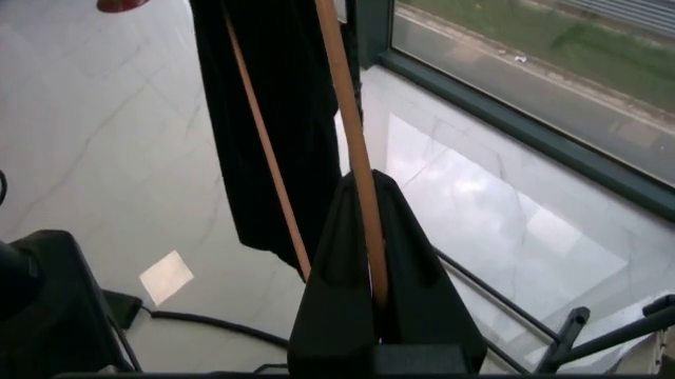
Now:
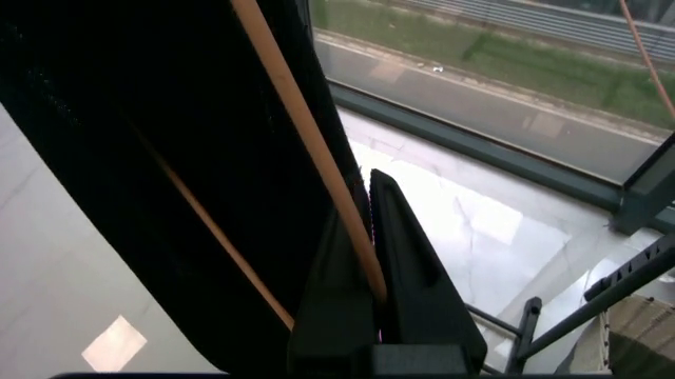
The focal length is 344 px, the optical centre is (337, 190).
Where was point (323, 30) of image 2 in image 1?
[405, 4]
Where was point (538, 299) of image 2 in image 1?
[586, 309]
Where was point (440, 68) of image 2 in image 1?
[523, 58]
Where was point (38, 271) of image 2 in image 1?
[118, 196]
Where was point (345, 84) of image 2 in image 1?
[419, 59]
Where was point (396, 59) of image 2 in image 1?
[475, 43]
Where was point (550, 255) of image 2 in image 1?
[610, 268]
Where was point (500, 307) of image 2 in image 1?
[548, 312]
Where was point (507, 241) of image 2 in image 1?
[565, 246]
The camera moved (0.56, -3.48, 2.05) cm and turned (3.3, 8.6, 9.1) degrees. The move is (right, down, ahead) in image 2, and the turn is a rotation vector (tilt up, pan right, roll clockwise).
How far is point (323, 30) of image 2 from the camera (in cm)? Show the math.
In image 1: (405, 4)
Lens distortion: small
With the camera's turn undone = (405, 4) rotated by (-3.3, -8.6, -9.1) degrees = (324, 27)
Shift in y = 27 - 30 = -3 px, too small to triangulate
Depth by eye ~ 157.9 cm
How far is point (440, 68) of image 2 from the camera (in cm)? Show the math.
In image 1: (523, 58)
Lens distortion: small
With the camera's turn undone = (523, 58) rotated by (-3.3, -8.6, -9.1) degrees = (439, 66)
Shift in y = 66 - 68 = -2 px, too small to triangulate
Depth by eye ~ 138.5 cm
